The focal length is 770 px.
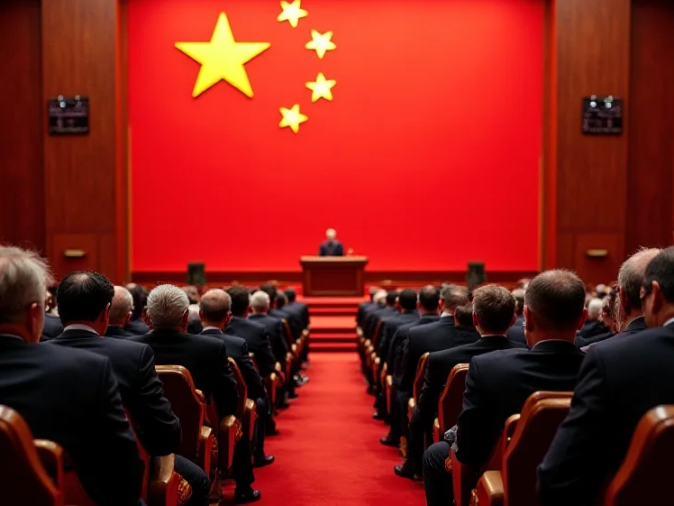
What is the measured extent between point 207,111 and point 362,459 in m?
10.1

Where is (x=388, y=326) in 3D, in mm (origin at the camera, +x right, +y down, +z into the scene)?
(369, 519, 5491)

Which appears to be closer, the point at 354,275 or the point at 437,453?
the point at 437,453

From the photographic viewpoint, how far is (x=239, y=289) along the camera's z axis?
4.74 metres

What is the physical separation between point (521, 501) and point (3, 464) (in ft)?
3.96

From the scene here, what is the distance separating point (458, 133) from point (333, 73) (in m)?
2.45

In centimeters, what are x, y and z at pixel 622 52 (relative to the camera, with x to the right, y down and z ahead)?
(483, -339, 1306)

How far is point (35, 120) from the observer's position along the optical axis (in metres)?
13.2

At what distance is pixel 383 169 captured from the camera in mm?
13783

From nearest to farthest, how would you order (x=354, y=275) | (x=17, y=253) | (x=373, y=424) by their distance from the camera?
(x=17, y=253) → (x=373, y=424) → (x=354, y=275)

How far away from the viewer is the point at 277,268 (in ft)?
45.0

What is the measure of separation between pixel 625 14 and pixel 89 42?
9.02m

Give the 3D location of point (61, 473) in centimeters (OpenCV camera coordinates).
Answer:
(-54, 43, 153)

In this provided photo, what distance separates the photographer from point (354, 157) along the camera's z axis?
13.8 meters

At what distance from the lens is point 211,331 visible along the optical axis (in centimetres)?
367

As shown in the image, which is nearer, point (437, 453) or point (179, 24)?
point (437, 453)

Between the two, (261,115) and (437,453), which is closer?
(437,453)

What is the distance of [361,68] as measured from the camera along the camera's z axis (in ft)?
45.0

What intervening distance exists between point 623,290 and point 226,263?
459 inches

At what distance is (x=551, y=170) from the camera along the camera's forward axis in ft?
43.9

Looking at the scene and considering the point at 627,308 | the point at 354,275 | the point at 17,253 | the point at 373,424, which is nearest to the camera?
the point at 17,253

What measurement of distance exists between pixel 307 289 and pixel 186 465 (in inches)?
376

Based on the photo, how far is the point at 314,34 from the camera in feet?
44.8
